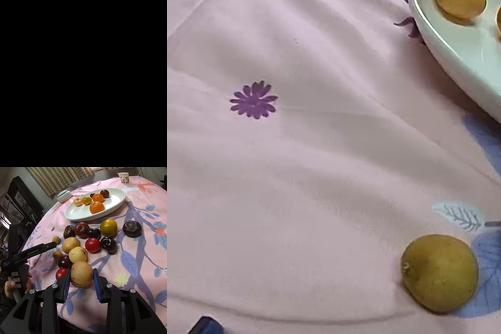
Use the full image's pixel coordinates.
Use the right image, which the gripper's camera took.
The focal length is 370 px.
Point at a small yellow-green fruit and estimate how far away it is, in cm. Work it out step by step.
Position in the image: (439, 273)
Endpoints: (439, 234), (439, 314)
Apparent size = 314 − 234 = 80 px
True size ≈ 2.8 cm
Distance = focal length × true size / apparent size = 370 × 2.8 / 80 = 12.9 cm
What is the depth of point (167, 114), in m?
0.162
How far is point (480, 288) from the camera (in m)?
0.138
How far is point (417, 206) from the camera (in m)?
0.154
